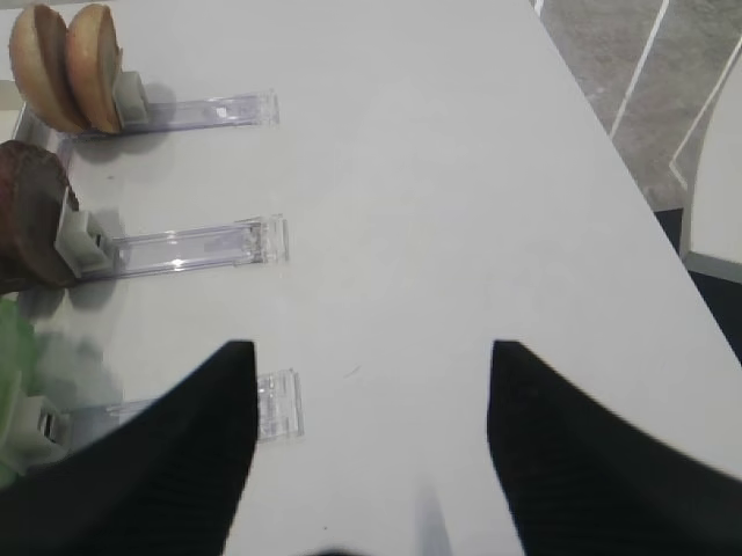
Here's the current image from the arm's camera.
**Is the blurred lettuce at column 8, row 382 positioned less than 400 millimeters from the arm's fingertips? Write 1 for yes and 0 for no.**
1

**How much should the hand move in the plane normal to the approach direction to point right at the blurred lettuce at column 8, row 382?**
left: 165 millimeters, down: 79 millimeters

